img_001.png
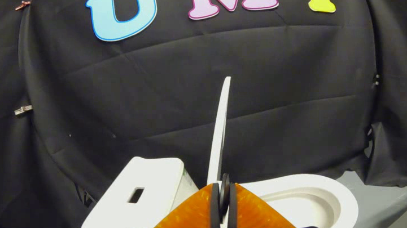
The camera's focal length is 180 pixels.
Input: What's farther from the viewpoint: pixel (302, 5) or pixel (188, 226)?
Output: pixel (302, 5)
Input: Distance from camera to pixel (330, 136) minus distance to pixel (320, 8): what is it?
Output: 21.8 centimetres
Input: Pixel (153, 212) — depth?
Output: 33.6 centimetres
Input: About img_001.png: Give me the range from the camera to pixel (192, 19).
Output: 62.7 centimetres
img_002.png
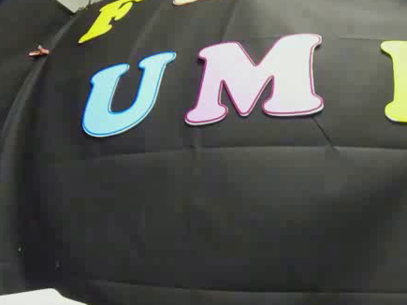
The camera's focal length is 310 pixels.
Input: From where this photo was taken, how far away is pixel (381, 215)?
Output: 57.9 centimetres
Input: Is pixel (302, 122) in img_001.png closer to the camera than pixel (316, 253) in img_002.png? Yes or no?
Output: no
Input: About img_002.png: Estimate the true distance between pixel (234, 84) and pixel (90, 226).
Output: 59.9 centimetres
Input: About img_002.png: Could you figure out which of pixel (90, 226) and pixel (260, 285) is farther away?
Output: pixel (90, 226)
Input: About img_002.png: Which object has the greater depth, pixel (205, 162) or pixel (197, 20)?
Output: pixel (197, 20)
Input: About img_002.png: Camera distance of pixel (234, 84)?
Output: 84.8 centimetres
